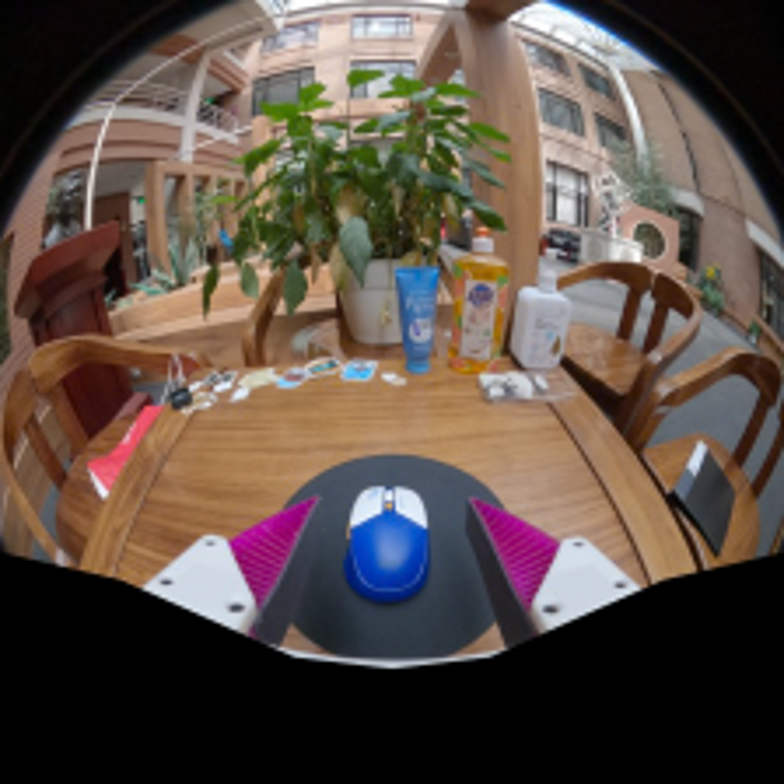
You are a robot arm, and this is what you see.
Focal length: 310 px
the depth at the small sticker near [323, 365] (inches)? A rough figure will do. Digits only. 20
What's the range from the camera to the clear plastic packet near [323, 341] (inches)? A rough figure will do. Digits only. 43
